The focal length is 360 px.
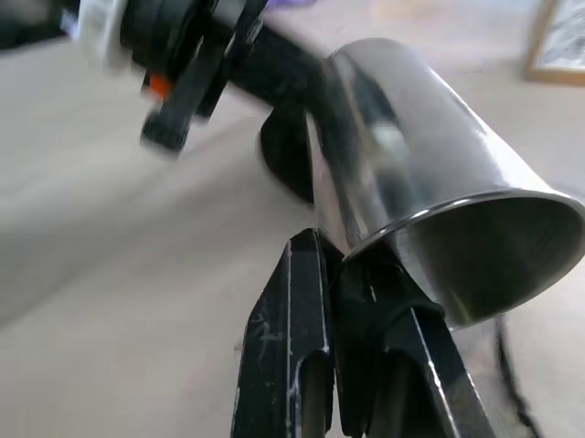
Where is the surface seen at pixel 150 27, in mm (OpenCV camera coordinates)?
(-51, -72, 134)

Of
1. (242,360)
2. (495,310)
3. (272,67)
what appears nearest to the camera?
(242,360)

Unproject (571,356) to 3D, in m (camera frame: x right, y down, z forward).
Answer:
(0.103, 0.050, 0.129)

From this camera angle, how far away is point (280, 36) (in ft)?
0.53

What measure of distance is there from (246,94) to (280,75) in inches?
0.78

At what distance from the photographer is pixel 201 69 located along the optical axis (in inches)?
5.59

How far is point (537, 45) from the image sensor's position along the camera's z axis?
0.29 m

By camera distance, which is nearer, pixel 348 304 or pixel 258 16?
pixel 348 304

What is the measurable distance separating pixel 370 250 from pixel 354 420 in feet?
0.10

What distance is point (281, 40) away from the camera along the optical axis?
0.16 meters

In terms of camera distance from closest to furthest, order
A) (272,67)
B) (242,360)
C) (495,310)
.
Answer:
(242,360)
(495,310)
(272,67)

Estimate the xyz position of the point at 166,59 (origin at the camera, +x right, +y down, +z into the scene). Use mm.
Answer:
(-47, -62, 140)

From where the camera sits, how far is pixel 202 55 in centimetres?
14.2

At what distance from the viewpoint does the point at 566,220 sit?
0.07 meters

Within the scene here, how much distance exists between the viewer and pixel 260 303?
65mm

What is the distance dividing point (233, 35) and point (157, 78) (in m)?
0.04

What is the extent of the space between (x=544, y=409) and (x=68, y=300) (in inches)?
7.87

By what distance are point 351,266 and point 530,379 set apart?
0.339 ft

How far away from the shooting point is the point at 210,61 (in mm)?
143

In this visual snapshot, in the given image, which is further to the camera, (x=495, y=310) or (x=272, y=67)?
(x=272, y=67)

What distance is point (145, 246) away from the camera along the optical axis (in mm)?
195

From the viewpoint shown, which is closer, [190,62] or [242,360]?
[242,360]

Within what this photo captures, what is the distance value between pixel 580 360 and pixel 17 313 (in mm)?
237
